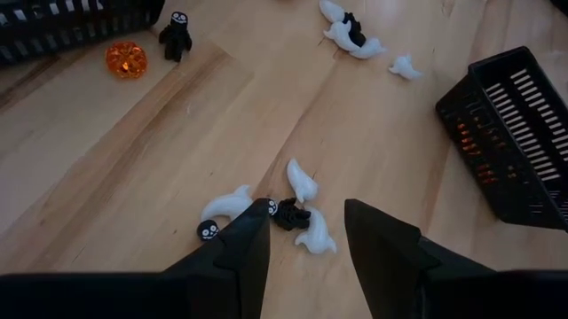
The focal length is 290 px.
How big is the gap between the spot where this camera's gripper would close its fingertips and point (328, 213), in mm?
100

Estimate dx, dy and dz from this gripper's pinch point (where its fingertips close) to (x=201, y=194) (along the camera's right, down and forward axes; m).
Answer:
(-0.062, 0.001, 0.067)

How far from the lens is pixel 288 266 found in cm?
18.3

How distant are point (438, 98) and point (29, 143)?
1.087ft

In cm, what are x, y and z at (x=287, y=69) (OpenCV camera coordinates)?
(0.1, -7.5, 23.2)

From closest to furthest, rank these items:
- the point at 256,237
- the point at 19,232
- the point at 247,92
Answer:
the point at 256,237 → the point at 19,232 → the point at 247,92

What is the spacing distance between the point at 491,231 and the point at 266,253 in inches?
10.33

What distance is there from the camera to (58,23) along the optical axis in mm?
148

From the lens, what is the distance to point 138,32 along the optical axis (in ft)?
0.64

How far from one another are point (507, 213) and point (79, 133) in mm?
338

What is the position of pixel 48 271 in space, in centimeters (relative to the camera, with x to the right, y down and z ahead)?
(-11.5, 5.3, 13.8)

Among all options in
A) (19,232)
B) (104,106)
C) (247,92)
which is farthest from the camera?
(247,92)

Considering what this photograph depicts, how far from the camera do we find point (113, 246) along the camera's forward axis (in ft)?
0.49

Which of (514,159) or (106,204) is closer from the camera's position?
(106,204)

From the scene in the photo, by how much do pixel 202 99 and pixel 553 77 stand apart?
501mm

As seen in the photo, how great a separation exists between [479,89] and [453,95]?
0.03m

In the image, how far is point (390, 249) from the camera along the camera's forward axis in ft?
0.23

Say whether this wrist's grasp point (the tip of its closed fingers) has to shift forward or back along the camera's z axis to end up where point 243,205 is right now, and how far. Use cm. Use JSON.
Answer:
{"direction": "forward", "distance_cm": 6.5}

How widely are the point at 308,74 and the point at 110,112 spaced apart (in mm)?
147

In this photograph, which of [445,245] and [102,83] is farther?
[445,245]

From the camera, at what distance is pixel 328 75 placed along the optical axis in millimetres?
247

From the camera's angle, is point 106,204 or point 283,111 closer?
point 106,204

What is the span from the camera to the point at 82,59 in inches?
6.85

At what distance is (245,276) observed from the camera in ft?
0.20

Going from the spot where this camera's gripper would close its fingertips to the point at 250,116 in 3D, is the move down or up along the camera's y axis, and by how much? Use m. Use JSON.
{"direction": "up", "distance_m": 0.052}

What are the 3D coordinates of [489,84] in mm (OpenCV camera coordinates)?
(210, -80, 294)

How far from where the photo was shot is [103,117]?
0.17m
